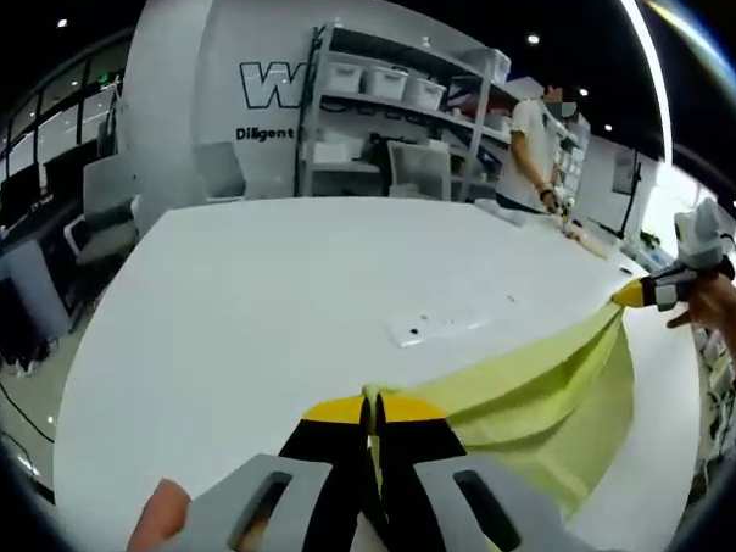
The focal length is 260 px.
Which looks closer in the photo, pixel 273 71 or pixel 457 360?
pixel 457 360

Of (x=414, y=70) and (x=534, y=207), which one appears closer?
(x=534, y=207)

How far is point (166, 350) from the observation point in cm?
22.1

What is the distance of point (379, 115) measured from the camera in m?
2.188

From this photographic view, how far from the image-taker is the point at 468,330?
1.072ft

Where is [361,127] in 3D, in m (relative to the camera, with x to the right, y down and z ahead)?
(-0.071, -1.425, 2.194)

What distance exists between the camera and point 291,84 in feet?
5.664

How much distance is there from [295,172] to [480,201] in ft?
5.777

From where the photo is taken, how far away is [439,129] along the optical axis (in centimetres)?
247.7

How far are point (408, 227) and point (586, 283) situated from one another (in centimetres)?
54.3

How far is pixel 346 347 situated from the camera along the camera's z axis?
0.915 feet

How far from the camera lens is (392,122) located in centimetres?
228.0

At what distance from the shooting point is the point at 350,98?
1485 millimetres

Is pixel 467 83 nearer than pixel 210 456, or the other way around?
pixel 210 456

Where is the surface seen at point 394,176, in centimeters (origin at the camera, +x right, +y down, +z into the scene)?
(16.1, -62.3, 152.6)

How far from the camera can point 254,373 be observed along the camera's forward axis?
22.9cm

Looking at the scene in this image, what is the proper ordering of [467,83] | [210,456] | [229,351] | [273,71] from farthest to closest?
[467,83] > [273,71] > [229,351] > [210,456]

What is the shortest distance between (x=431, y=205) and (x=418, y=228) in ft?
0.960

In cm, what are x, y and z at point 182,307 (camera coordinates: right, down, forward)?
(-25.3, 4.2, 28.5)

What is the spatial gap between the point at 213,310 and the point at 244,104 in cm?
219.8

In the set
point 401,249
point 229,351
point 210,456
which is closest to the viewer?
point 210,456

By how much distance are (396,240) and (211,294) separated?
0.382 metres

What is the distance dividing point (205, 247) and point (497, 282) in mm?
571
